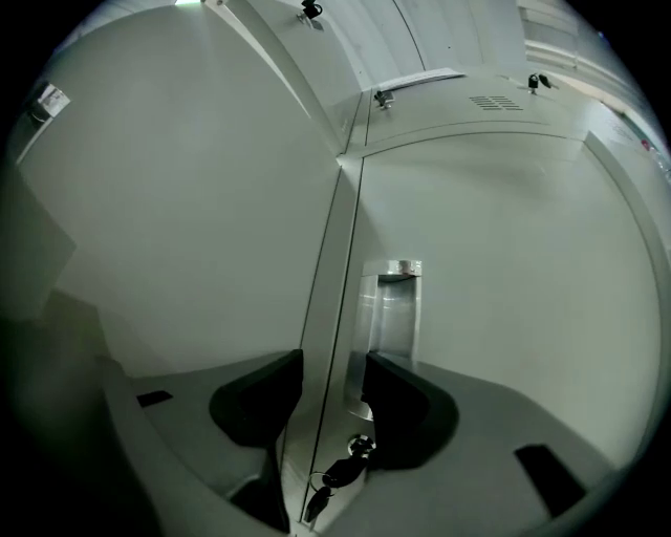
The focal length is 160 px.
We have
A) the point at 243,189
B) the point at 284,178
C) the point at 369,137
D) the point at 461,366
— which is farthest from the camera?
the point at 369,137

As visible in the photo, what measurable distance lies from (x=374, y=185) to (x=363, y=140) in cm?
11.6

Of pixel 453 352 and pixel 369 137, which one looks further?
pixel 369 137

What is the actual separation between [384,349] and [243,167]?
0.498 feet

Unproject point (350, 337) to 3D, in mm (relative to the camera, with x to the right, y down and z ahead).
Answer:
(11, 44, 104)

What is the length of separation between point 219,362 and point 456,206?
0.18m

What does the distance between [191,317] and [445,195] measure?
0.18m

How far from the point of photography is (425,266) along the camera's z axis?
93 millimetres

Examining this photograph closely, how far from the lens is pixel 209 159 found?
0.212 feet

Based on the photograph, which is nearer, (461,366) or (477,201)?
(461,366)

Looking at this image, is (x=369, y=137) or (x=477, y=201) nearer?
(x=477, y=201)

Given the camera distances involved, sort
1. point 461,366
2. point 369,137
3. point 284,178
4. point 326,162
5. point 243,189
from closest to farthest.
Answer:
1. point 461,366
2. point 243,189
3. point 284,178
4. point 326,162
5. point 369,137

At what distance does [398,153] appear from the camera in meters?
0.14

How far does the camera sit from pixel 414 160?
12.7 centimetres

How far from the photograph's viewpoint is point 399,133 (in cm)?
15.5

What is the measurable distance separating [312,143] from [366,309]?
0.564 feet

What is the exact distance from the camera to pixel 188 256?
0.06 meters

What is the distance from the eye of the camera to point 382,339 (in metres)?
0.10

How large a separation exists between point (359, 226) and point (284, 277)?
7.5 cm

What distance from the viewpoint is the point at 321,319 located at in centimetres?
12.2

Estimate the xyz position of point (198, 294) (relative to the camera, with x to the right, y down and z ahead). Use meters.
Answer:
(-0.070, 0.011, 0.066)

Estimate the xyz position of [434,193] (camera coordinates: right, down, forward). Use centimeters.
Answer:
(7.8, -6.2, 10.5)

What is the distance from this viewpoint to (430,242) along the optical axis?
9.6 centimetres
